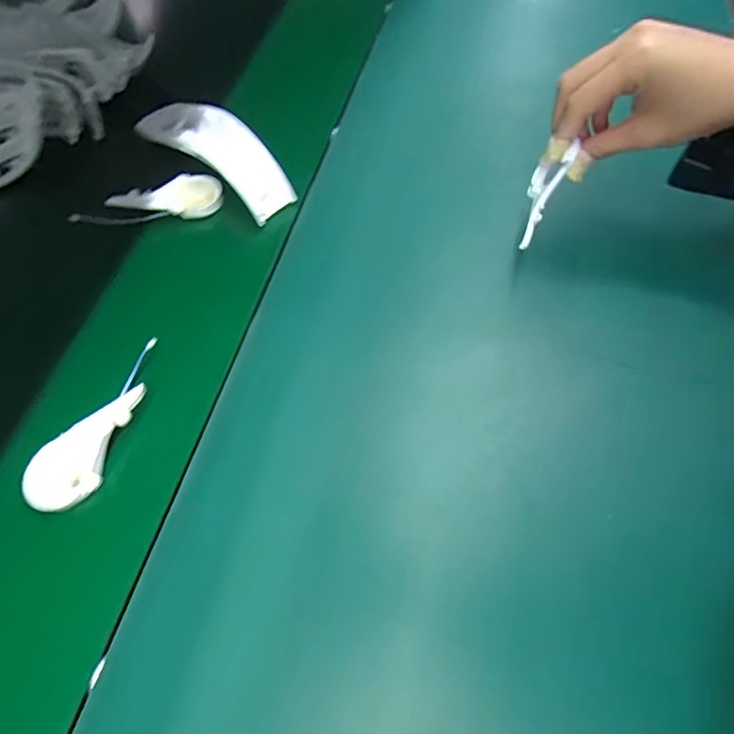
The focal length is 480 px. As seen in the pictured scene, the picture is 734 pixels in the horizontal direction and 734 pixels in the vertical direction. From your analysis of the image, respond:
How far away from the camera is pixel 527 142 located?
632 millimetres

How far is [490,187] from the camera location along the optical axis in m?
0.431

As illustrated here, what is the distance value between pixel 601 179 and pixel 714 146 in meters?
0.070

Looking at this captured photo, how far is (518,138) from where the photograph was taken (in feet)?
2.008

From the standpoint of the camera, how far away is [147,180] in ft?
2.177

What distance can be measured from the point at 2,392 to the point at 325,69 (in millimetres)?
739

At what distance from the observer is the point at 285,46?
0.868m

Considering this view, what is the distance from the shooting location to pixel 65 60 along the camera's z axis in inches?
20.19

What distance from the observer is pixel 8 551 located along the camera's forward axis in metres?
0.356

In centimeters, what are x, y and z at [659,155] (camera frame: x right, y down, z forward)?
(20.4, -14.8, 33.4)

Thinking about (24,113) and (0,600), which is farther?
(24,113)

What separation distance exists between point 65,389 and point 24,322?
0.802 feet

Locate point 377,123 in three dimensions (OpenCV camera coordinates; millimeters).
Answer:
(22, -521, 1024)

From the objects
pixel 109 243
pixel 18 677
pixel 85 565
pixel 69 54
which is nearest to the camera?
pixel 18 677

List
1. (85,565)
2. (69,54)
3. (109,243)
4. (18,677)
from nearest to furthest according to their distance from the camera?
(18,677) < (85,565) < (69,54) < (109,243)

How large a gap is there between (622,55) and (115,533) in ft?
1.686

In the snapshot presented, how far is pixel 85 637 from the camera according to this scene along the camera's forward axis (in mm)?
380

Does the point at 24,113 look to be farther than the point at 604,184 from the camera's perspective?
Yes

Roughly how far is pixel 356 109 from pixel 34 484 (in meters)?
0.920

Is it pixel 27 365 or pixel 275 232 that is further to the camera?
pixel 27 365

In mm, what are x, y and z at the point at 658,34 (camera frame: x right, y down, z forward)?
(180, -206, 296)

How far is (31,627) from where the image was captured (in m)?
0.358

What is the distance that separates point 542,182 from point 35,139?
481 millimetres
